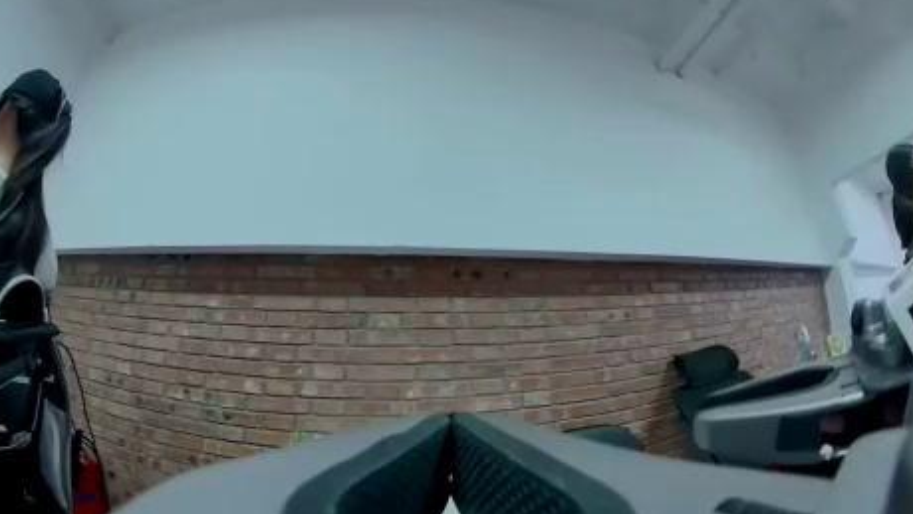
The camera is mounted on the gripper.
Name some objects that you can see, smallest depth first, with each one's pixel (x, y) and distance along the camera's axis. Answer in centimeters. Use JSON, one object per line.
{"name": "black office chair", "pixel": [614, 435], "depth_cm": 90.8}
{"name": "black office chair", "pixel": [709, 370], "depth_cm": 96.0}

